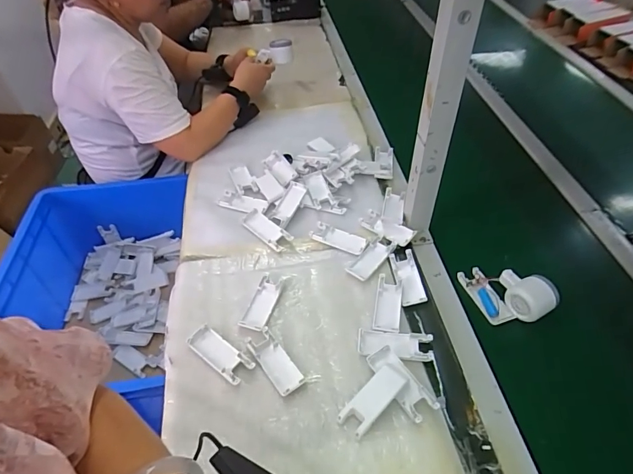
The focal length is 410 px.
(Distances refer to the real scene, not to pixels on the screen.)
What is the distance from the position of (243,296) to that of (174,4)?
1.22 meters

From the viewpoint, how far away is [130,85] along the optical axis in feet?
2.87

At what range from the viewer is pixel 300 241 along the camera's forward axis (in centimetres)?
73.5

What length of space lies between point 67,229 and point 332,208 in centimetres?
66.1

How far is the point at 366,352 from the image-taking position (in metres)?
0.58

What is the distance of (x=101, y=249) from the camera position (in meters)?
1.04

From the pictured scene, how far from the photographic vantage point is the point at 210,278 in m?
0.69

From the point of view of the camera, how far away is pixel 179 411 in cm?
53.8

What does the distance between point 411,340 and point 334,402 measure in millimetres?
143

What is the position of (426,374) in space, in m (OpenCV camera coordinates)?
(0.152, 0.191, 0.566)

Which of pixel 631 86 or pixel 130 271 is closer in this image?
pixel 130 271

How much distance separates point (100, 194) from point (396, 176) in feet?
2.25

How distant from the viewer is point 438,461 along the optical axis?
48.7cm

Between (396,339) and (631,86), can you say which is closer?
(396,339)

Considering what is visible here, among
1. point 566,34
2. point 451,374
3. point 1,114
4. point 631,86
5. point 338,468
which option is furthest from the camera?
point 1,114

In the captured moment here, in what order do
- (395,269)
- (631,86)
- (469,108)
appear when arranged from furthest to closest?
(631,86), (469,108), (395,269)

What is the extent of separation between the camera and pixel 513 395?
33.07 inches

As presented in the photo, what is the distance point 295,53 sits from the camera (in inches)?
53.34

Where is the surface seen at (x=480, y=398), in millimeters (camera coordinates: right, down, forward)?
(223, 220, 556)

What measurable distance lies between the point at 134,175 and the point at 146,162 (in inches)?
2.00

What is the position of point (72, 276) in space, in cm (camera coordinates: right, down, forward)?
(-60.5, 9.8, 101.4)

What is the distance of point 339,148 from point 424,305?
409 millimetres

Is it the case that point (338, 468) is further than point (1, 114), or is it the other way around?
point (1, 114)
